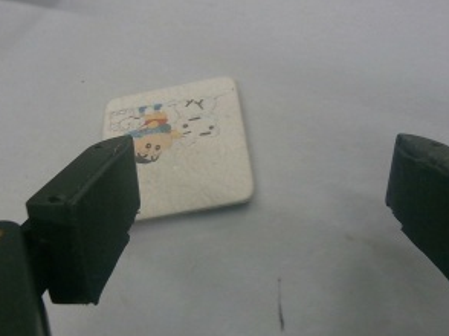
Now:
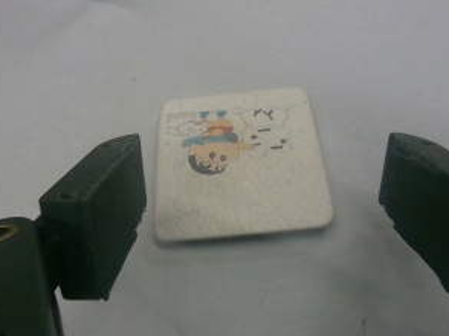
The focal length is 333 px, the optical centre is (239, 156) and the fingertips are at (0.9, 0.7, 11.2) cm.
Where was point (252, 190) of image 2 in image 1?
[182, 174]
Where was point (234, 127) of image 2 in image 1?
[168, 118]
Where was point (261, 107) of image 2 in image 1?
[193, 98]
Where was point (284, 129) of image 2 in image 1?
[213, 116]
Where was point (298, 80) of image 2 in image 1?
[230, 68]
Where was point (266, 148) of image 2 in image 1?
[195, 135]
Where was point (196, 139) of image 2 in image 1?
[134, 133]
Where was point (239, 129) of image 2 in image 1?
[172, 119]
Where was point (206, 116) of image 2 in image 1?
[144, 111]
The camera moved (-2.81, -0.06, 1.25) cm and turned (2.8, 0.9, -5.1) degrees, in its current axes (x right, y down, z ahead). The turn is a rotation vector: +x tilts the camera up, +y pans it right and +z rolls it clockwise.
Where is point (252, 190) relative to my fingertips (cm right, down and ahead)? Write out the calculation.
In image 1: (182, 174)
Lens distortion: small
Without the rotation = (182, 174) rotated by (-2.8, -0.9, 5.1) degrees = (174, 185)
Disparity in x = 174 - 252 = -78 px
Pixels from centre = 174 - 239 = -65 px
Depth = (focal length * move right - pixels from centre * move ahead) / disparity = (333 * (-2.81) - (-65) * 1.25) / (-78) = (-935.73 - (-81.25)) / (-78) = -854.48 / (-78) = 11.0 cm
Right of the camera = (x - centre x) * depth / focal length = (252 - 239) * 11.0 / 333 = 0.4 cm
Down from the camera = (y - centre y) * depth / focal length = (190 - 156) * 11.0 / 333 = 1.1 cm
From the fingertips = (right, down, depth) - fingertips = (0.4, 1.1, 11.0) - (0.9, 0.7, 11.2) = (-0.5, 0.4, -0.2) cm
If I closed now, would that point be between the fingertips? yes
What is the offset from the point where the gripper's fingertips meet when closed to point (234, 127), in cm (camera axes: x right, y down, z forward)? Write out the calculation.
In image 1: (168, 118)
Lens distortion: small
Without the rotation = (168, 118) rotated by (-2.8, -0.9, 5.1) degrees = (166, 128)
Disparity in x = 166 - 234 = -68 px
Pixels from centre = 166 - 239 = -73 px
Depth = (focal length * move right - pixels from centre * move ahead) / disparity = (333 * (-2.81) - (-73) * 1.25) / (-68) = (-935.73 - (-91.25)) / (-68) = -844.48 / (-68) = 12.4 cm
Right of the camera = (x - centre x) * depth / focal length = (234 - 239) * 12.4 / 333 = -0.2 cm
Down from the camera = (y - centre y) * depth / focal length = (127 - 156) * 12.4 / 333 = -1.1 cm
From the fingertips = (right, down, depth) - fingertips = (-0.2, -1.1, 12.4) - (0.9, 0.7, 11.2) = (-1.1, -1.8, 1.2) cm
If I closed now, would that point be between the fingertips? no
